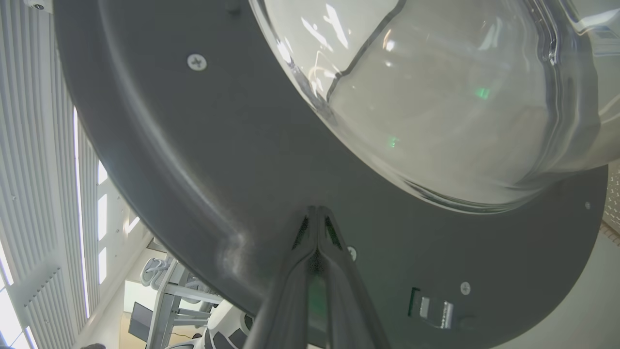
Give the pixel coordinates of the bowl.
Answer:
(436, 96)

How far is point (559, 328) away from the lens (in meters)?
0.349

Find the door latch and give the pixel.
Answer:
[430,306]
